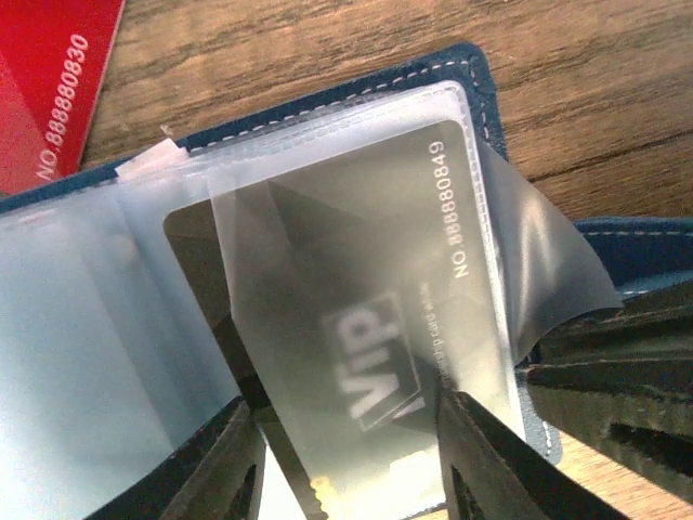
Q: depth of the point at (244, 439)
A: About 7.5 cm
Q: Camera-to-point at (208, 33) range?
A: About 7.7 cm
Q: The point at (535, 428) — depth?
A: About 10.5 cm
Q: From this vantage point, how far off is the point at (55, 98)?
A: About 7.7 cm
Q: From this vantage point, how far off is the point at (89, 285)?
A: About 7.2 cm
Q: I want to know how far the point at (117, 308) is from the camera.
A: About 7.4 cm
